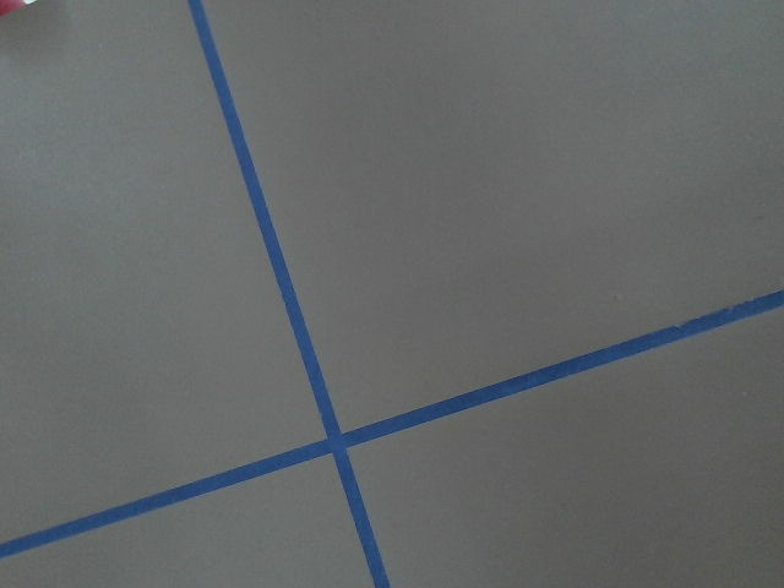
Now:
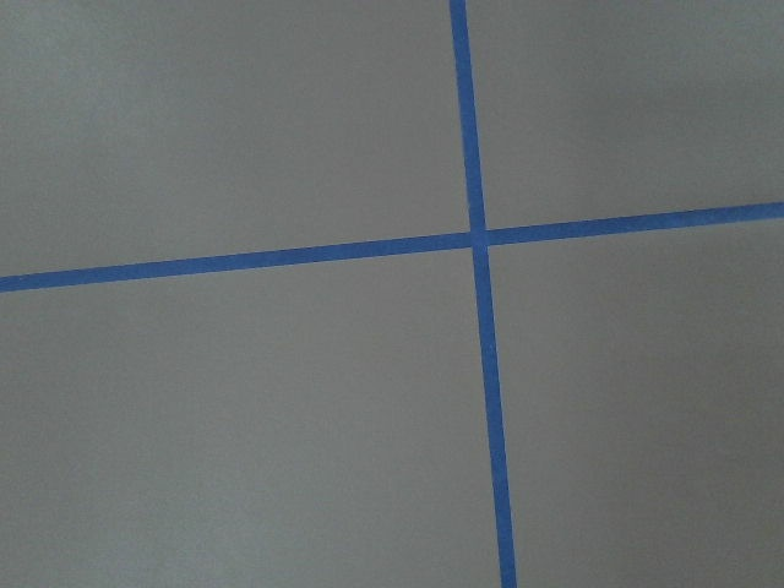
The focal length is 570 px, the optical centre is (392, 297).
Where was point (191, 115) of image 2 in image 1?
[68, 387]
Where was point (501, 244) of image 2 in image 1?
[359, 443]
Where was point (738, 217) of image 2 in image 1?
[570, 370]
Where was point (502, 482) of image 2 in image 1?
out of view
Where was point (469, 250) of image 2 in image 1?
[330, 456]
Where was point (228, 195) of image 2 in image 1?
[110, 451]
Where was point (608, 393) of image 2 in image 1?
[493, 569]
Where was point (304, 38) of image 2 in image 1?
[150, 299]
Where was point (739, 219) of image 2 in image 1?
[572, 372]
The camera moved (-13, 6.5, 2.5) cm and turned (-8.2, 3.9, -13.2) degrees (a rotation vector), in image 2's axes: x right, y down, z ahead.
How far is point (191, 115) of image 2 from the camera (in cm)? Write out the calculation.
Match in image 1: (68, 387)
Lens distortion: small
With the camera's turn undone = (68, 387) rotated by (8.2, -3.9, 13.2) degrees = (13, 224)
Parallax in x = 13 - 191 = -178 px
Pixels from centre = 13 - 392 = -379 px
Depth = (focal length * move right - pixels from centre * move ahead) / parallax = (570 * (-13) - (-379) * 2.5) / (-178) = (-7410 - (-947.5)) / (-178) = -6462.5 / (-178) = 36.3 cm
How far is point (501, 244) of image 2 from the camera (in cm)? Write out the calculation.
Match in image 1: (359, 443)
Lens distortion: small
With the camera's turn undone = (359, 443) rotated by (8.2, -3.9, 13.2) degrees = (299, 345)
Parallax in x = 299 - 501 = -202 px
Pixels from centre = 299 - 392 = -93 px
Depth = (focal length * move right - pixels from centre * move ahead) / parallax = (570 * (-13) - (-93) * 2.5) / (-202) = (-7410 - (-232.5)) / (-202) = -7177.5 / (-202) = 35.5 cm
